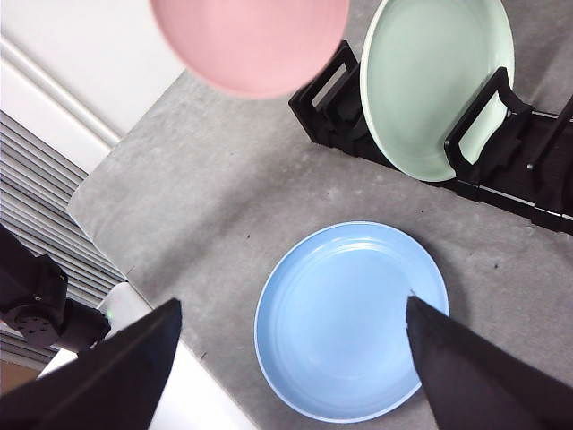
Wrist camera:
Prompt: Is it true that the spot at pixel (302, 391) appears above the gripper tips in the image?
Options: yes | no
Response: no

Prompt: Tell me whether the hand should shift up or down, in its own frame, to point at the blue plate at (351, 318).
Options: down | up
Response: down

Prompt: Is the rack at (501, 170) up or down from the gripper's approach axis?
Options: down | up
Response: down

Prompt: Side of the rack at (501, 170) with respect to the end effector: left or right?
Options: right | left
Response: right

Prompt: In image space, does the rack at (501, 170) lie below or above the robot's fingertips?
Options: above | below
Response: above

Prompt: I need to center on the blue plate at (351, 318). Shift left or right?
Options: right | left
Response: right

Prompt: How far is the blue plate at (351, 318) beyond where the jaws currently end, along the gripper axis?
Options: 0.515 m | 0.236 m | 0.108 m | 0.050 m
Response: 0.236 m

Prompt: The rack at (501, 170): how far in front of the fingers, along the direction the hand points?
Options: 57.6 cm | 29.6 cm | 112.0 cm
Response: 29.6 cm

